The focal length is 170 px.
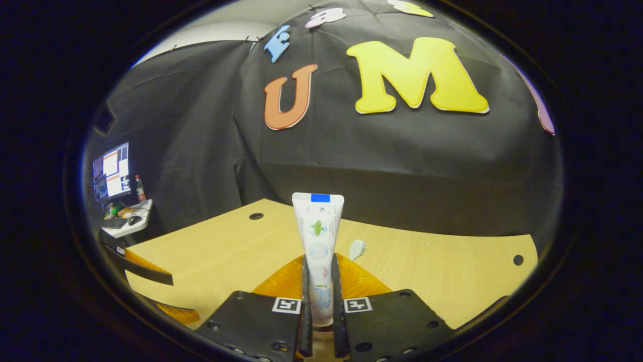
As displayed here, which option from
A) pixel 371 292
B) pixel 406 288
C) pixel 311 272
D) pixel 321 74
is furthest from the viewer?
pixel 321 74

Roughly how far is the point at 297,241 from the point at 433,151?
0.396 metres

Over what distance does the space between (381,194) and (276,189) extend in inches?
15.28

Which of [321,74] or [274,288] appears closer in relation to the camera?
[274,288]

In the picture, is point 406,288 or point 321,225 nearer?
point 321,225

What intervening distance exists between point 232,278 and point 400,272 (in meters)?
0.333

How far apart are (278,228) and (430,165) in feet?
1.439

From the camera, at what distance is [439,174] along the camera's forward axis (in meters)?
0.277

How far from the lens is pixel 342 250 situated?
33.5 centimetres

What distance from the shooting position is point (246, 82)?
22.77 inches

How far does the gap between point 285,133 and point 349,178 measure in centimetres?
27.5

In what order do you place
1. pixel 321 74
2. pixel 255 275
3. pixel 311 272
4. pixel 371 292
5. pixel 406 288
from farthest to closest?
pixel 321 74
pixel 255 275
pixel 406 288
pixel 311 272
pixel 371 292

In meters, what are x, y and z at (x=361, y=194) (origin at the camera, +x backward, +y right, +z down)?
(-0.407, 0.101, 0.026)

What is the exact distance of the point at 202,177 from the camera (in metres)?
0.607

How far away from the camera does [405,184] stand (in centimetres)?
33.2

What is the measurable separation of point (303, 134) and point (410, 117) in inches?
12.03

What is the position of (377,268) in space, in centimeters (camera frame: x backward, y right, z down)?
(-26.6, 10.7, 18.5)

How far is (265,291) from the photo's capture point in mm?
73

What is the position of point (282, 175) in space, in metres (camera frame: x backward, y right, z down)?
(-0.549, -0.139, -0.038)

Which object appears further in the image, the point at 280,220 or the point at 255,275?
the point at 280,220

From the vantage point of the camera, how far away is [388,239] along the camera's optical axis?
1.153ft

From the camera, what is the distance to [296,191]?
1.770 feet

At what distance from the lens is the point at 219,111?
611 millimetres
